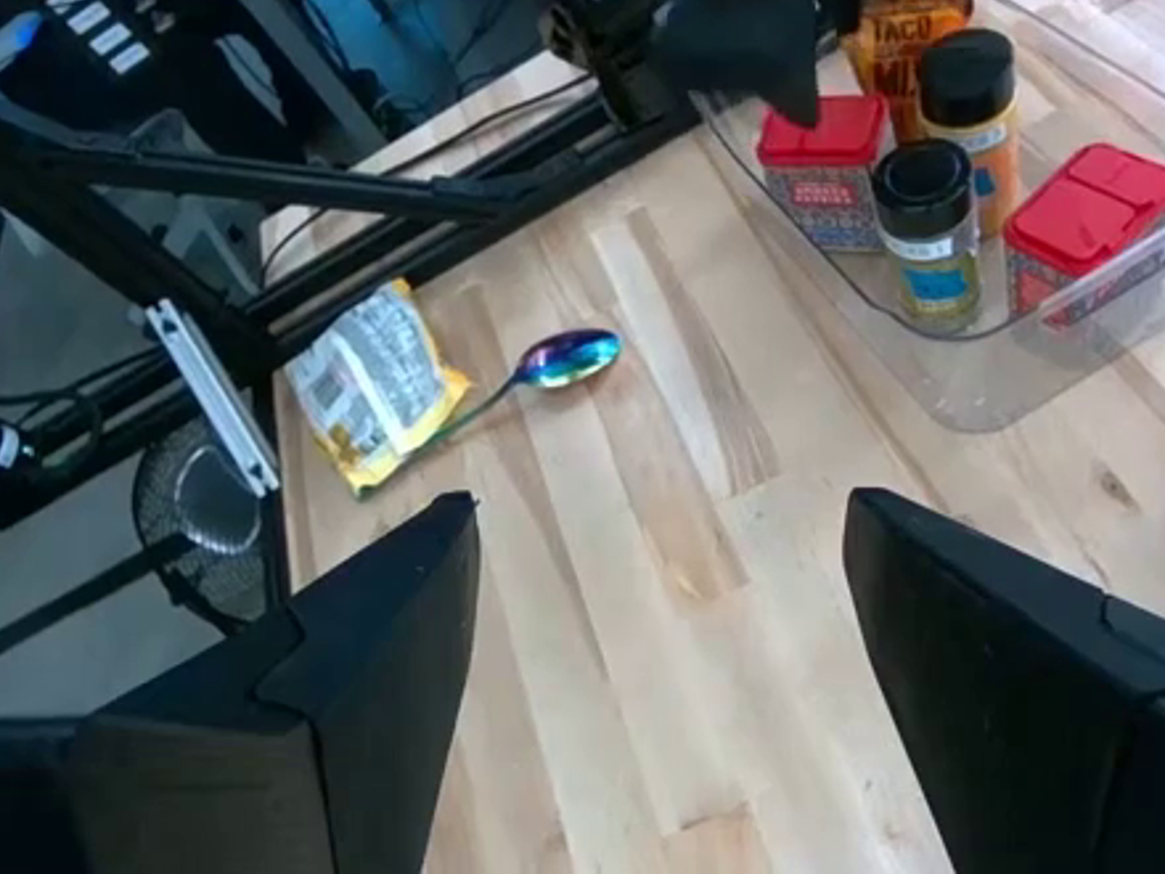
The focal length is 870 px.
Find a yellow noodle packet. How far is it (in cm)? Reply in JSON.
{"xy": [377, 385], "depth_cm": 57.3}
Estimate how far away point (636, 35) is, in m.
0.561
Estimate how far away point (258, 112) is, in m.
1.756
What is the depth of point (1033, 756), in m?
0.076
